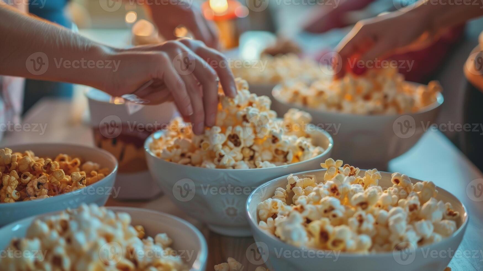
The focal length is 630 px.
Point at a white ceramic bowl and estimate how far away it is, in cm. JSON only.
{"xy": [222, 186], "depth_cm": 52.7}
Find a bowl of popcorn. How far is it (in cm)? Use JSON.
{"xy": [232, 157], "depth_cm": 54.5}
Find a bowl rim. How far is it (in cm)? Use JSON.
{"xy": [343, 253], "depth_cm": 42.6}
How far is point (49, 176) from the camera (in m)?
0.52
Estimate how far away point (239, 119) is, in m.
0.56
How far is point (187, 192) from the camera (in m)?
0.54
